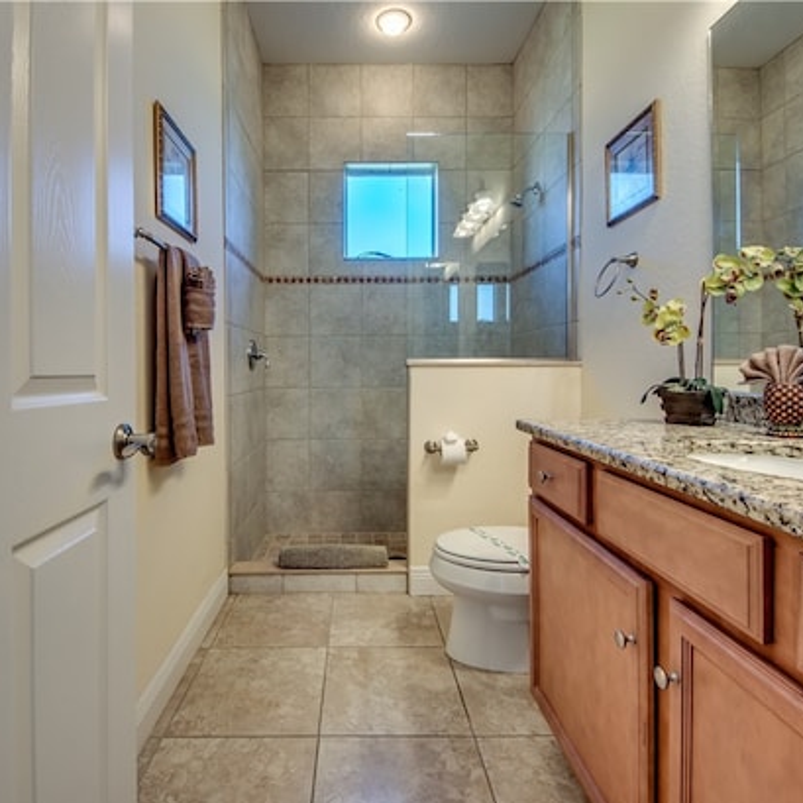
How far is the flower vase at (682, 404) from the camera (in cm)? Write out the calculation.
Edge pixels: (660, 407), (714, 411)
Physical size ≈ 14.7 cm
Size in the image = √((714 - 660)² + (411 - 407)²) = 54 px
Focal length ≈ 520 px
Distance from the camera = focal length · physical size / size in the image = 520 · 14.7 / 54 = 141.6 cm
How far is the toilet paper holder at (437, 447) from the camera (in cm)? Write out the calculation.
Edge pixels: (423, 447), (479, 446)
Physical size ≈ 25.1 cm
Size in the image = √((479 - 423)² + (447 - 446)²) = 56 px
Distance from the camera = focal length · physical size / size in the image = 520 · 25.1 / 56 = 233.1 cm
